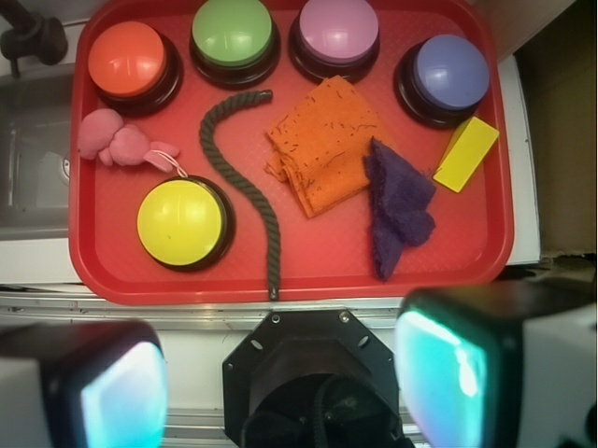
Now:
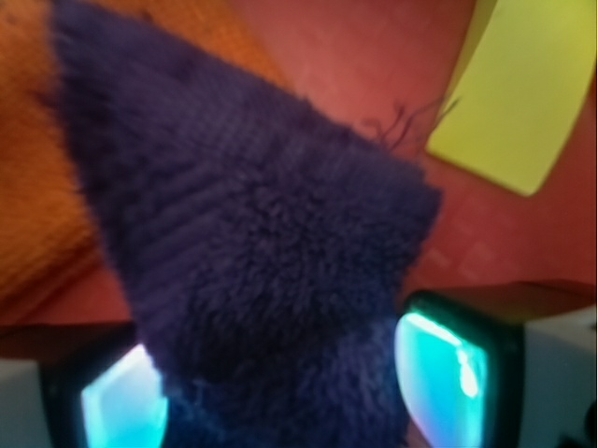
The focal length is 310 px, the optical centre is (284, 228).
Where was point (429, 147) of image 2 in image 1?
[433, 177]
